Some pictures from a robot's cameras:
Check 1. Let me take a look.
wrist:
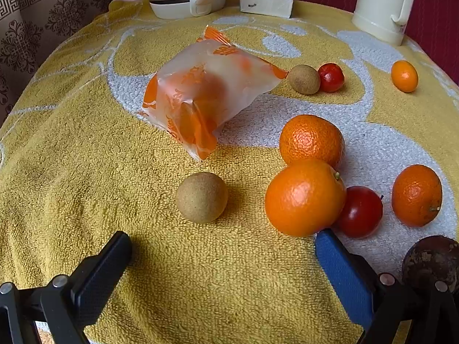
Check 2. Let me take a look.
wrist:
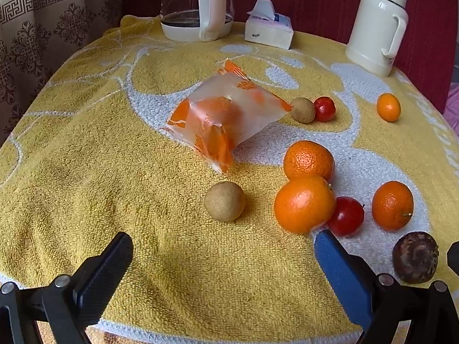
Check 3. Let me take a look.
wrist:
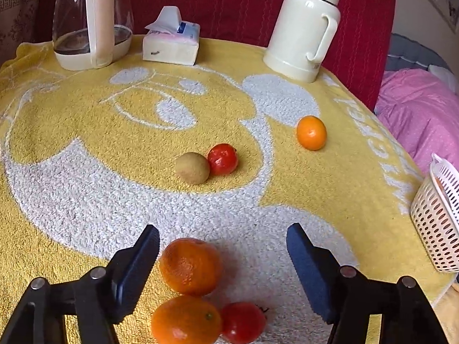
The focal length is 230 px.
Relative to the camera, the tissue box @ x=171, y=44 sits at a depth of 0.32 m.
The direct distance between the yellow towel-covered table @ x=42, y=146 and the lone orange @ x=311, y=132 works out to 0.31 m.
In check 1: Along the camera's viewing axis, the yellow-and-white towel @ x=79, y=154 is 0.15 m out.
